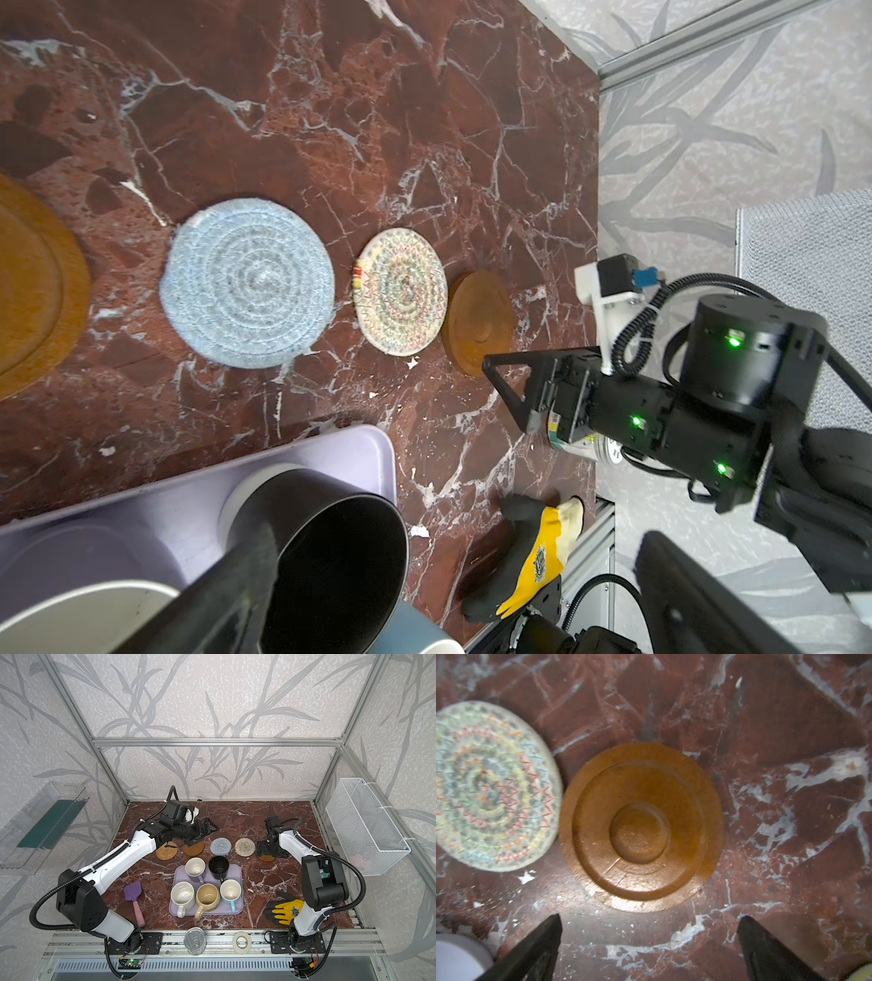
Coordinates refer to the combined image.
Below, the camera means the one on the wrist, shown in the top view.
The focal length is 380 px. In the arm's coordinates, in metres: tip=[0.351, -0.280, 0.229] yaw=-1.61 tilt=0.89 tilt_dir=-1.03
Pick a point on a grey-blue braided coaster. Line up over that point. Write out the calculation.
Grey-blue braided coaster: pixel (249, 283)
Where the gripper would land: (205, 417)
Offset right in the picture ≈ 0.025 m
Offset up in the picture ≈ 0.081 m
Picture right, in the arm's axes = (cos(yaw), sin(yaw)) = (cos(-1.61), sin(-1.61)) = (-0.039, -0.999)
Picture up, in the arm's axes = (-sin(yaw), cos(yaw)) = (0.999, -0.039)
Move = offset right * picture right + offset up * picture up = 0.025 * (-0.039, -0.999) + 0.081 * (0.999, -0.039) = (0.080, -0.028) m
Goal = tip + move = (0.351, -0.280) + (0.080, -0.028) = (0.431, -0.308) m
Length of the move = sqrt(0.080^2 + (-0.028)^2) = 0.085 m
Lined up already (within 0.02 m)? 0.085 >= 0.02, so no
